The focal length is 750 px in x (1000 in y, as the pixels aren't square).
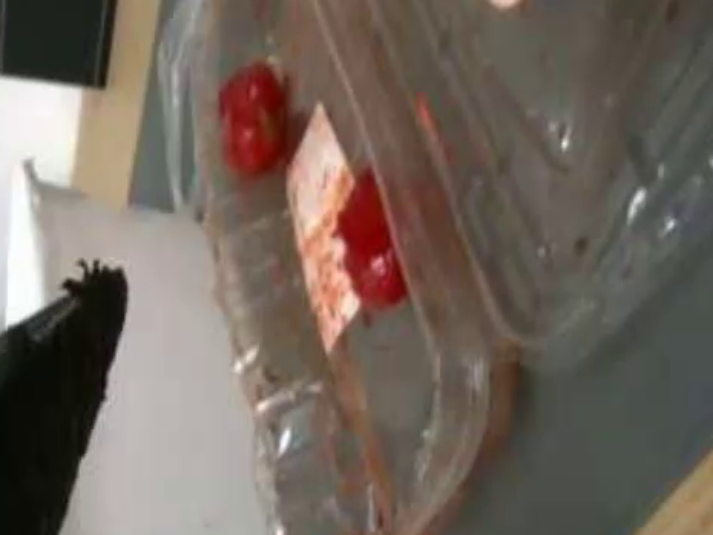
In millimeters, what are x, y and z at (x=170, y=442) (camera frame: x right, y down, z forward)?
(-67, 48, 273)

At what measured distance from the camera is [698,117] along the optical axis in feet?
0.46

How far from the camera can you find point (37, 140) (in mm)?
838

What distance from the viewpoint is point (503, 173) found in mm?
179

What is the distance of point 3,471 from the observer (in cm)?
9.1

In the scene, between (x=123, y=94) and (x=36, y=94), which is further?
(x=36, y=94)

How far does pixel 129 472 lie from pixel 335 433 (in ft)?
0.27

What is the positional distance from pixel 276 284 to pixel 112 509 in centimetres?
8.2

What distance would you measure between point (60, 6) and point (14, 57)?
0.05 meters

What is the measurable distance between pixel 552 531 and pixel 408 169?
7.5 cm

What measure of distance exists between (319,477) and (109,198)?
482 mm

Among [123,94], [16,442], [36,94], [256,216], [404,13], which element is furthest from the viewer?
[36,94]

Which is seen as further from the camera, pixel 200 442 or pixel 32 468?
pixel 200 442

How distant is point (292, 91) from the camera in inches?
10.83

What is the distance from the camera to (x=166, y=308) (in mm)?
292

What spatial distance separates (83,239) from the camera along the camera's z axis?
0.941 ft

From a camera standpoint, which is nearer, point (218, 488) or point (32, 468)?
point (32, 468)

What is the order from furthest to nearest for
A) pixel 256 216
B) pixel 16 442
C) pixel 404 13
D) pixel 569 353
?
pixel 256 216, pixel 404 13, pixel 569 353, pixel 16 442

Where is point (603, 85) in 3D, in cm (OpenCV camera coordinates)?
(5.1, -2.8, 15.4)

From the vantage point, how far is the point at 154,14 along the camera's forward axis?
0.51 meters

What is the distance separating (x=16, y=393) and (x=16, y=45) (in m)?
0.61

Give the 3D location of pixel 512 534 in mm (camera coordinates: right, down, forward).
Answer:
(39, 50, 184)

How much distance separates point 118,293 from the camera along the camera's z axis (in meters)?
0.13
